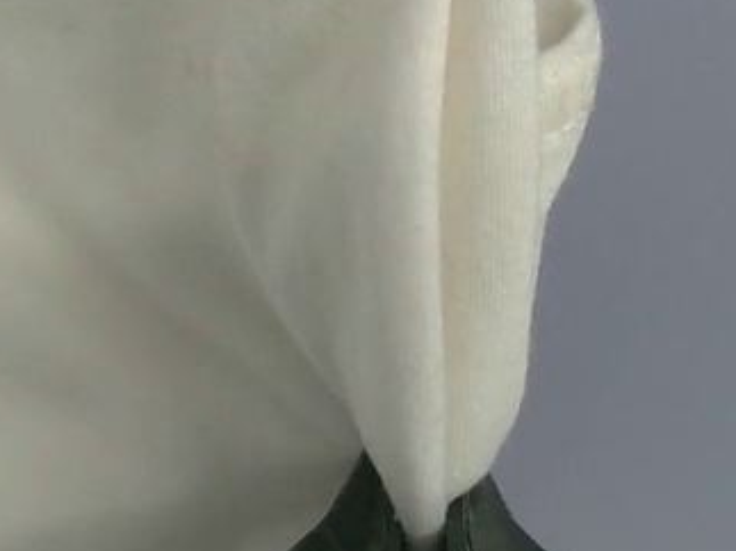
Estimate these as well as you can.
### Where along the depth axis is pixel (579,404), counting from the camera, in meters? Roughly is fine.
Maybe 0.35 m.

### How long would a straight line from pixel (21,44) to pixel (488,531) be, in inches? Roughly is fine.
Looks like 5 in.

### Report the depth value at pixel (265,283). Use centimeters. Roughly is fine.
The camera is 16 cm from pixel (265,283).

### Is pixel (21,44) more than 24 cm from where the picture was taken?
no

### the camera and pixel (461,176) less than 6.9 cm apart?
no

